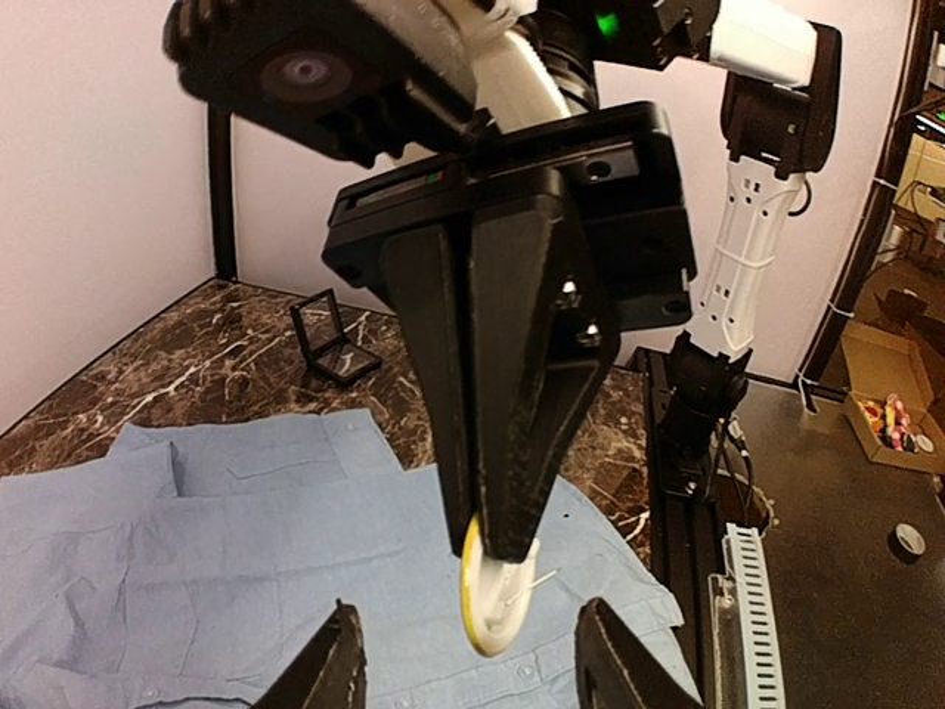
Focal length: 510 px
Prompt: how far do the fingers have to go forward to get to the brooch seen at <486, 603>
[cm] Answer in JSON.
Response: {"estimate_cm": 1.0}

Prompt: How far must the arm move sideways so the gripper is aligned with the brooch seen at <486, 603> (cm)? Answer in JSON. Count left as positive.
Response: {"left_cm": -0.3}

